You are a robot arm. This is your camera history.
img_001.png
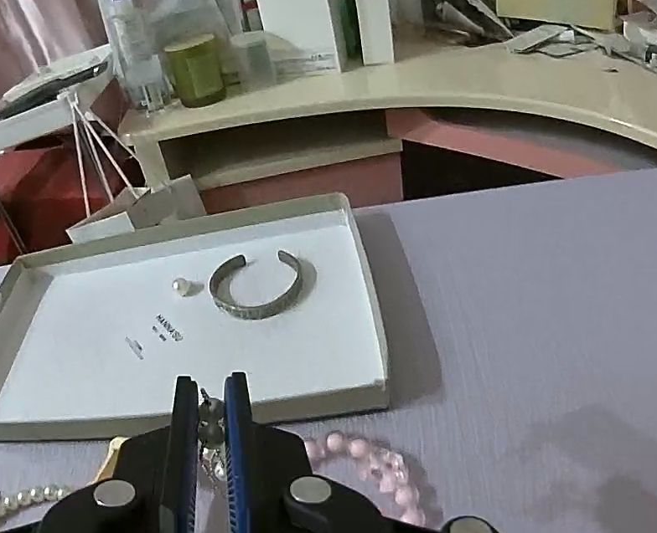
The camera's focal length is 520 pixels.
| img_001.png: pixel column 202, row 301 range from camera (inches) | 14.6 |
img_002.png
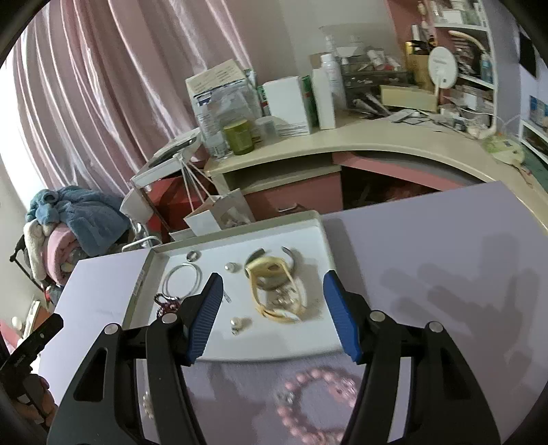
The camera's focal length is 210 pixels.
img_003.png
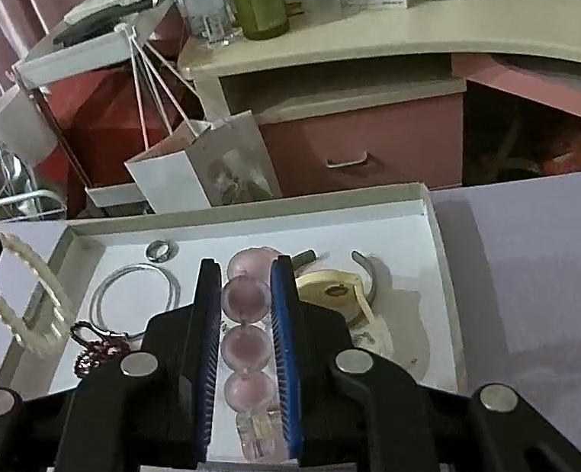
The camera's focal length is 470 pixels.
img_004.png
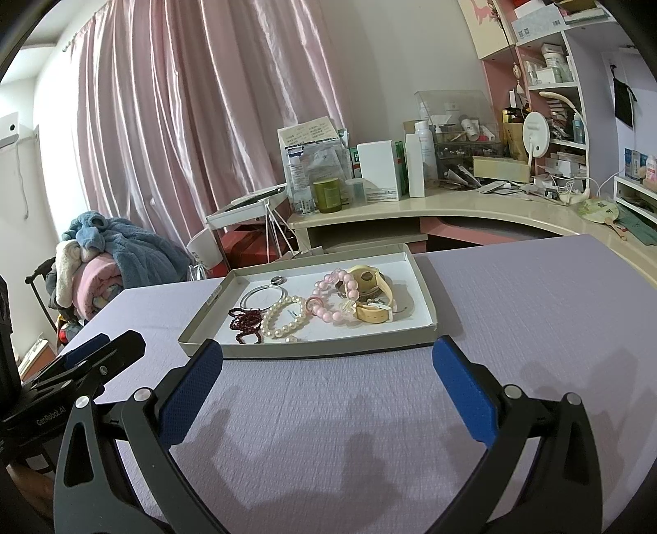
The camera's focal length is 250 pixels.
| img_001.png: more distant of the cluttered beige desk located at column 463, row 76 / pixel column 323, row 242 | cluttered beige desk located at column 463, row 76 |
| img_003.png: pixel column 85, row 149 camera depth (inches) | 27.7 |
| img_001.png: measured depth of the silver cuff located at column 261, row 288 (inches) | 14.6 |
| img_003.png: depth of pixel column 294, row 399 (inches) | 3.1 |
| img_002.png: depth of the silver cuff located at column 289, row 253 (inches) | 10.8 |
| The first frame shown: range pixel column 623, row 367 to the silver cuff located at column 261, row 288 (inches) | 10.0 |
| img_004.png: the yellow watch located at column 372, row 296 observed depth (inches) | 12.5 |
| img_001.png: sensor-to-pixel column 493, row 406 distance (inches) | 10.7 |
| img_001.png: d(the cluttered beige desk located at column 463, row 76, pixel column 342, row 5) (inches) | 8.3 |
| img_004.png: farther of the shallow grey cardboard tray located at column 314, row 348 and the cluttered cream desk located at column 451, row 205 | cluttered cream desk |
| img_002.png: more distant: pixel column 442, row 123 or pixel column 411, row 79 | pixel column 411, row 79 |
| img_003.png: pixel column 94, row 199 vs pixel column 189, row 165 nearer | pixel column 189, row 165 |
